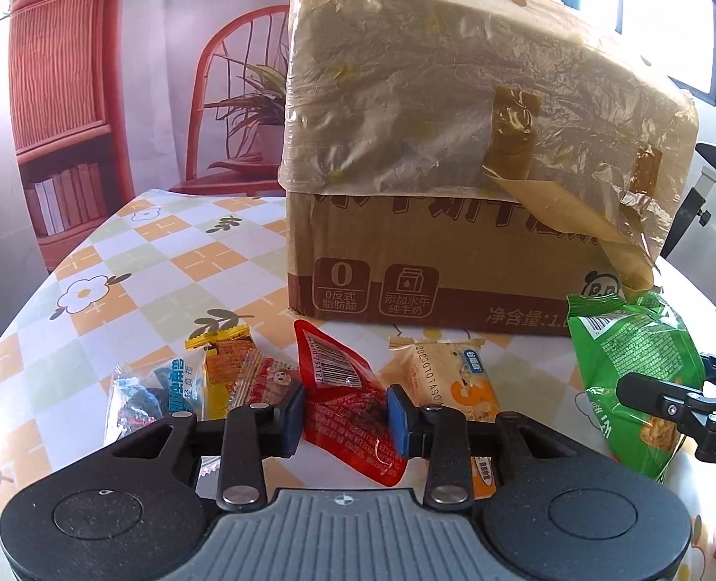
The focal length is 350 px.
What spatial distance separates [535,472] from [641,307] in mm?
165

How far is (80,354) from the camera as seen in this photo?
0.19 metres

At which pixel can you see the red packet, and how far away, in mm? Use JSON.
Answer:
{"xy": [347, 404], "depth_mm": 137}

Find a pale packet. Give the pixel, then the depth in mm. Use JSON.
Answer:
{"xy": [451, 385], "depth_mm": 171}

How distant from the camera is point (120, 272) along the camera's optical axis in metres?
0.28

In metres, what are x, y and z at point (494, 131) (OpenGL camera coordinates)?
(0.074, 0.086, -0.168)

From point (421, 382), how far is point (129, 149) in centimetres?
58.4

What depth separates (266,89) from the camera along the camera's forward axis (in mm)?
562

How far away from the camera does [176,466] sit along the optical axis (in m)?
0.07

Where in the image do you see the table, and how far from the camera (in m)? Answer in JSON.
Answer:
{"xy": [129, 271], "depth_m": 0.279}

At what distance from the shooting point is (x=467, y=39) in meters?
0.14

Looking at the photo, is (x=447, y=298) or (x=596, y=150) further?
(x=447, y=298)

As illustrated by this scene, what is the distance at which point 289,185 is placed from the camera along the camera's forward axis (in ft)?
0.63

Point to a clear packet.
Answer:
(148, 399)

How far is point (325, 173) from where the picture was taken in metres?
0.19

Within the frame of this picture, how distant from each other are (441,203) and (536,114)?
7.9 centimetres

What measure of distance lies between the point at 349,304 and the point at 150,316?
15.0 cm

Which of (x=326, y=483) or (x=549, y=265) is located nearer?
(x=326, y=483)

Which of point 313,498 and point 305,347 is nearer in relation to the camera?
point 313,498

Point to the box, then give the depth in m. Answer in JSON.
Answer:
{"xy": [446, 177], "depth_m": 0.182}

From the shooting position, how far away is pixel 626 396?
0.461 ft

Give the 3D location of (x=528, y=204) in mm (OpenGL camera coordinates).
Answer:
(91, 46, -170)

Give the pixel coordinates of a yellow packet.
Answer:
[219,366]
